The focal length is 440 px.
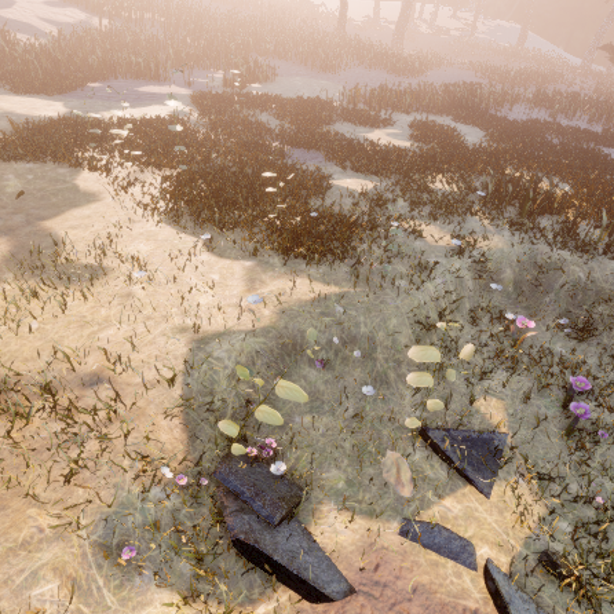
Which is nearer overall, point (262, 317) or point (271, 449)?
point (271, 449)

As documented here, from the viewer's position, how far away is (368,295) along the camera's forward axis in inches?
327

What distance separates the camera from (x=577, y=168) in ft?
55.2

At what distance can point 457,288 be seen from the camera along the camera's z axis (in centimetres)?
954

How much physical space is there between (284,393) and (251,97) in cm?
1997

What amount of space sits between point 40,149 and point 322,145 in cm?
883

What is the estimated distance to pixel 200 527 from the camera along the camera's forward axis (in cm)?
556

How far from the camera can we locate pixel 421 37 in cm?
6176

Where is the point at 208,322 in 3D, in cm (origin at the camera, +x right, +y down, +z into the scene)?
(-161, 29, 755)

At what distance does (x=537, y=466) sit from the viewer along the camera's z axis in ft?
21.3

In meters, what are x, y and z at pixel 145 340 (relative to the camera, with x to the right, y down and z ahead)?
(-2.50, 0.55, 7.19)

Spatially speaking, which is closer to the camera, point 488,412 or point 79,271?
point 488,412

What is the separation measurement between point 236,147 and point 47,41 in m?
20.0

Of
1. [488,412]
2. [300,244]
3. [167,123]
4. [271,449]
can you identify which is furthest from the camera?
[167,123]

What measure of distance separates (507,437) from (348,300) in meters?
3.62

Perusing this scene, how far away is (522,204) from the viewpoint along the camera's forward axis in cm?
1276

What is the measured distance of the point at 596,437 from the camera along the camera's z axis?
7.02 metres

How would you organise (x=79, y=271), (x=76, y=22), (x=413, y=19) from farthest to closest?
(x=413, y=19) → (x=76, y=22) → (x=79, y=271)

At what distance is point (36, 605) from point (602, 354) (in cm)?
1025

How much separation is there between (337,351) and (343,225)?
3734 millimetres

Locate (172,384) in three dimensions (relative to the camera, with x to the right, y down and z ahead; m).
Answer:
(-1.86, 1.12, 6.38)

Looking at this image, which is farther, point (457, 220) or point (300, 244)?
point (457, 220)

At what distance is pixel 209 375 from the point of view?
6672 millimetres
